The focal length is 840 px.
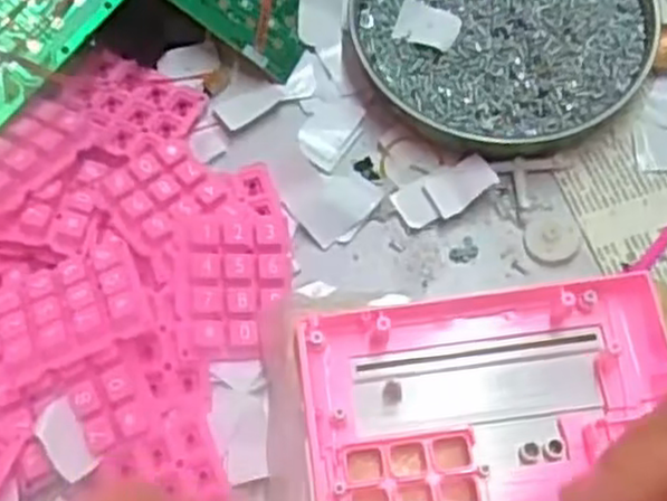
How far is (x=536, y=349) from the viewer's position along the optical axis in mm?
317

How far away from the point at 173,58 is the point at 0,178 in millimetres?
105

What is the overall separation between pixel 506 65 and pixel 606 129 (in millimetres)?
54

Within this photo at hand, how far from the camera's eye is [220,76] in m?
0.399

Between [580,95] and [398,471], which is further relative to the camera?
[580,95]

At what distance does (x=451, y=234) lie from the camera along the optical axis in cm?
36.9

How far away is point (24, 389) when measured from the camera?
31.7 cm

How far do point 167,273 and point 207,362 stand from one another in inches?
1.58

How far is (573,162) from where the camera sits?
0.377 meters

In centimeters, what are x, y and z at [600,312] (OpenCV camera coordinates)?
(9.9, 2.3, 31.5)

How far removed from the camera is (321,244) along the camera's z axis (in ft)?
1.207

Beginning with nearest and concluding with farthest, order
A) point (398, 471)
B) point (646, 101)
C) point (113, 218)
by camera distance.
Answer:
point (398, 471) → point (113, 218) → point (646, 101)

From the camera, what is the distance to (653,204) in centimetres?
37.0

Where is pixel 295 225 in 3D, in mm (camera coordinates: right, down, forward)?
(-17, -11, 369)

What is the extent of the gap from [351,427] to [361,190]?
0.112 metres

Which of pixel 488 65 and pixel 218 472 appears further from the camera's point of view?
pixel 488 65

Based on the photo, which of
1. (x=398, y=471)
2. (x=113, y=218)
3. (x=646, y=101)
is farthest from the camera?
(x=646, y=101)

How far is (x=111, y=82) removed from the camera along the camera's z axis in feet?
1.276

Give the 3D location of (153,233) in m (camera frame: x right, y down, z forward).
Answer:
(-0.074, -0.007, 0.344)

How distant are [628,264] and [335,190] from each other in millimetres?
129

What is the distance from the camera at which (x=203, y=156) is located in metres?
0.386

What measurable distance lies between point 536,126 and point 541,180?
0.024 metres

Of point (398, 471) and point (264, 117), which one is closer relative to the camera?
point (398, 471)
